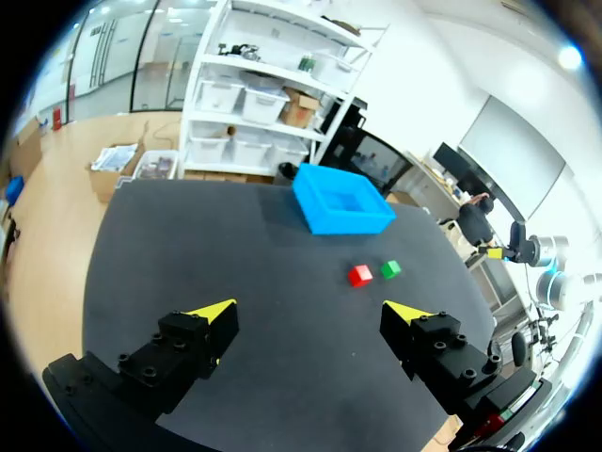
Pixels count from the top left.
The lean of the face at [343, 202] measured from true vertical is 88 deg.
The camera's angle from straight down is 49 deg.
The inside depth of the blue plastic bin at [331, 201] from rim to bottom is 6.9 cm.
